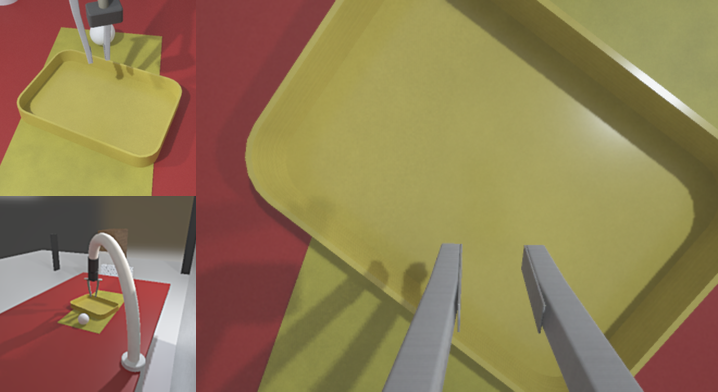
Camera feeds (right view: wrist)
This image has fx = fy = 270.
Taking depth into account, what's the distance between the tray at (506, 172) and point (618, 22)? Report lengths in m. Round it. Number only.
0.12
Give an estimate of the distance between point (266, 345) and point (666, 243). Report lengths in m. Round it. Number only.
0.30
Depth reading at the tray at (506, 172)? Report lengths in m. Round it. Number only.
0.18
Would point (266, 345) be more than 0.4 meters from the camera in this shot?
No
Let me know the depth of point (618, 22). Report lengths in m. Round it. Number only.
0.17
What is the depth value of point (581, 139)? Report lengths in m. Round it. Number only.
0.18
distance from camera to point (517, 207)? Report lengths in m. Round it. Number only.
0.18
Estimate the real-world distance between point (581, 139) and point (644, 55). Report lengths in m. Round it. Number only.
0.07
